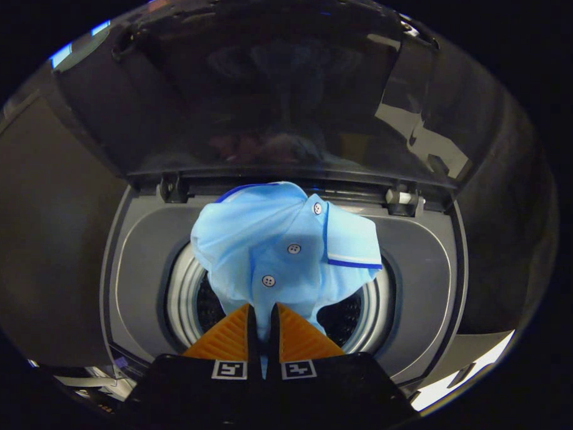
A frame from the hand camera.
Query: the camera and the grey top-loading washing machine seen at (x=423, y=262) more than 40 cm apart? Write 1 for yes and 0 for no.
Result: 0
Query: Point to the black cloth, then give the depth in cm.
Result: not visible
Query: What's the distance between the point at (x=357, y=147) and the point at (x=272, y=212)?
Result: 10.6 cm
